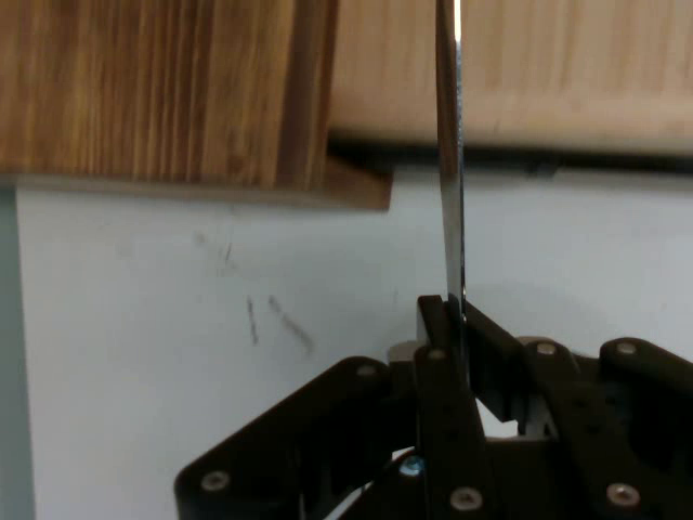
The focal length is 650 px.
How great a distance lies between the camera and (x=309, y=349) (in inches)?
15.49

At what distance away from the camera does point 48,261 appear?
0.449 m

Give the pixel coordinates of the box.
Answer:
[164,99]

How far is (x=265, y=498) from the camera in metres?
0.102

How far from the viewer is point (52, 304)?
447mm

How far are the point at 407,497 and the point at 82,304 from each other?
1.260 feet

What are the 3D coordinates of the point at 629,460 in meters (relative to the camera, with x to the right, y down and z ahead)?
(0.043, 0.031, 0.101)

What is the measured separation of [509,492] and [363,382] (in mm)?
42

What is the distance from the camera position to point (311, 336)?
0.393 metres

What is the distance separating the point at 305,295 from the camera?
0.395 meters

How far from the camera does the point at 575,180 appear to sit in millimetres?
354

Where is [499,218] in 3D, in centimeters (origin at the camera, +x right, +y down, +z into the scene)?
(8.5, -2.3, 36.4)

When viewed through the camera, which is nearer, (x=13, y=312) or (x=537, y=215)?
(x=537, y=215)

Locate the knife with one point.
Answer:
(450, 161)

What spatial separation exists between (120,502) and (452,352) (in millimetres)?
352

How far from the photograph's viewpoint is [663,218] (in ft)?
1.119

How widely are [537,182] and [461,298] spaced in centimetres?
20.6

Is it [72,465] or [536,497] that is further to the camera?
[72,465]
